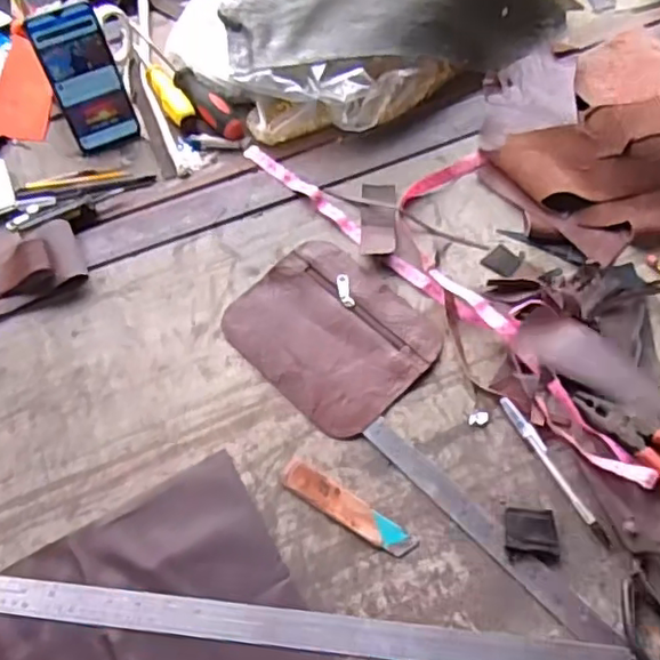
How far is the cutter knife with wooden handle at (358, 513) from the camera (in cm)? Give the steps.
Edges: (285, 467), (409, 552)
Real span across the line of sight: about 13.2 cm
Apparent span = sqrt((409 - 285)^2 + (552 - 467)^2) = 150 px
Focal length: about 700 px
Distance from the camera = focal length * real span / apparent span = 700 * 13.2 / 150 = 61.6 cm
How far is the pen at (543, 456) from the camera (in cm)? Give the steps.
Edges: (502, 397), (610, 545)
Real span across the line of sight: about 16.3 cm
Apparent span = sqrt((610 - 502)^2 + (545 - 397)^2) = 183 px
Distance from the camera = focal length * real span / apparent span = 700 * 16.3 / 183 = 62.3 cm
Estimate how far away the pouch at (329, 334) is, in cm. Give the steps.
Edges: (268, 270), (399, 399)
Real span across the line of sight: about 18.4 cm
Apparent span = sqrt((399 - 268)^2 + (399 - 270)^2) = 184 px
Distance from the camera = focal length * real span / apparent span = 700 * 18.4 / 184 = 70.0 cm
